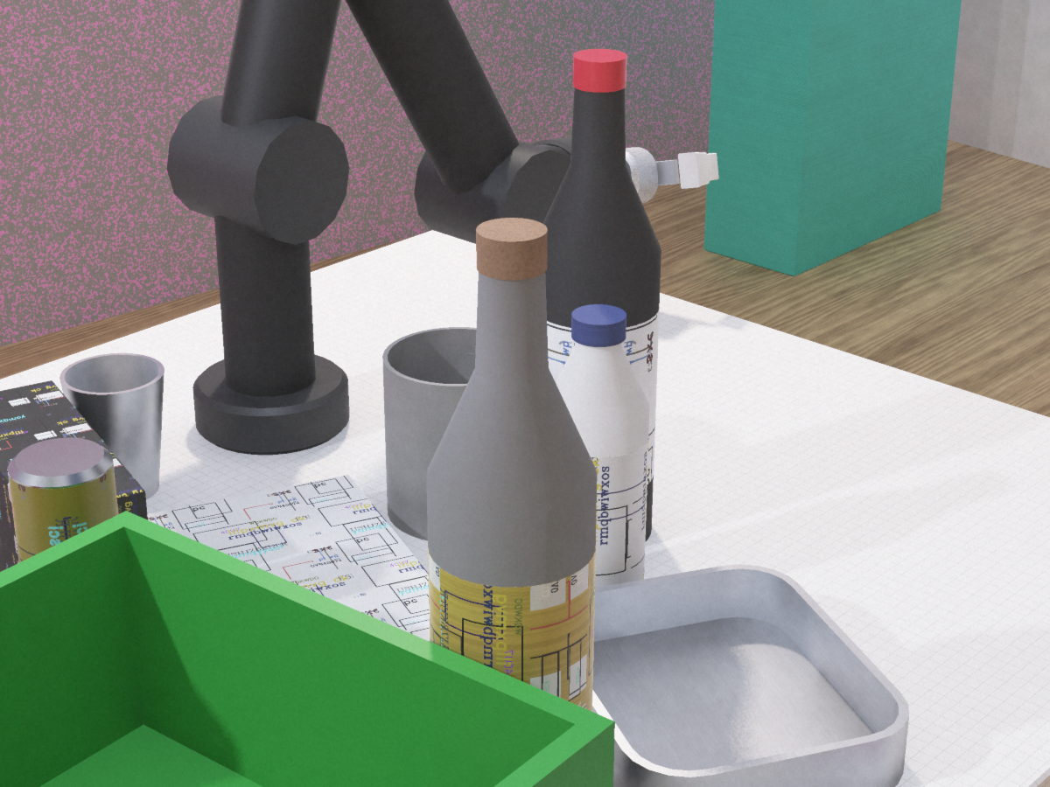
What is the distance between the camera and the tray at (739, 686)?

100.9 cm

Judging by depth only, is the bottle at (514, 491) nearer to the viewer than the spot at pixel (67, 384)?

yes

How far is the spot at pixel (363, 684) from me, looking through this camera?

85.1 cm

